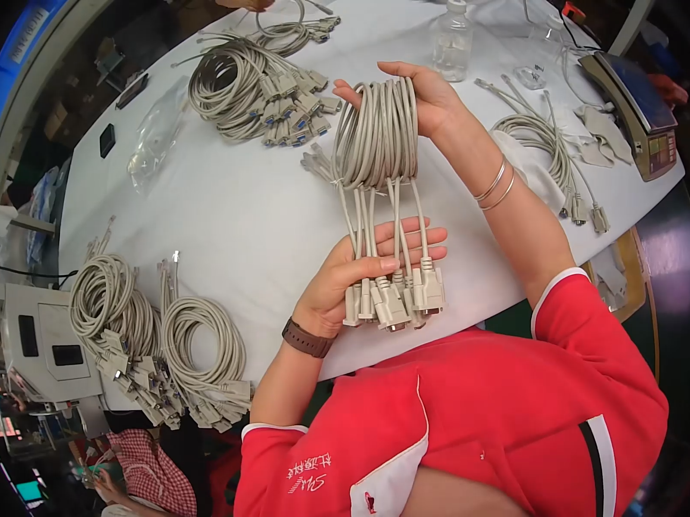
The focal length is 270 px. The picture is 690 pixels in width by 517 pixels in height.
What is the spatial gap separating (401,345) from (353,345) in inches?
2.71

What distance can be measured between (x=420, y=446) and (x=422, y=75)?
33.6 cm

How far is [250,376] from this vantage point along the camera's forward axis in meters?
0.385

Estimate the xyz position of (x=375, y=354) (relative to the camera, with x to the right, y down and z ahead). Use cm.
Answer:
(4.3, 13.5, 35.5)

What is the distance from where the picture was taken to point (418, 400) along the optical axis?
0.614 ft

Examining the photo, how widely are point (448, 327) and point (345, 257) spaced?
194 millimetres

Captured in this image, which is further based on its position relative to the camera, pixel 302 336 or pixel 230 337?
pixel 230 337

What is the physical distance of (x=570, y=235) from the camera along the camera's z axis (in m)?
0.318

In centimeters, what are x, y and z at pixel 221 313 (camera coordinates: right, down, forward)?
(-19.1, 8.4, 37.2)

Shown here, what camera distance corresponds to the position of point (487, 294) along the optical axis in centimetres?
35.0

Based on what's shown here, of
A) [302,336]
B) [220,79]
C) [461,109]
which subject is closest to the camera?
[461,109]

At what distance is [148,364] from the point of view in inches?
12.71

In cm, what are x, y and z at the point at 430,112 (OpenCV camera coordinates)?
(8.6, -14.8, 22.9)

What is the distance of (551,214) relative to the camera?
230mm

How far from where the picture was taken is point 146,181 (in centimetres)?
48.6

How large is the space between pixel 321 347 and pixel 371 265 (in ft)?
0.373

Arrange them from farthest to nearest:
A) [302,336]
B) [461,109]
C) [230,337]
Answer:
[230,337] → [302,336] → [461,109]

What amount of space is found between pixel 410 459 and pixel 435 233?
0.667ft

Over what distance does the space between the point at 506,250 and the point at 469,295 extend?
101 millimetres

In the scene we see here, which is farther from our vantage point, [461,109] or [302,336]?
[302,336]

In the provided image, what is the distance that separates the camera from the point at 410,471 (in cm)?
13.1

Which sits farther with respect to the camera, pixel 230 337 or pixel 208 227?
pixel 208 227

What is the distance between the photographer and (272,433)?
25.7 cm
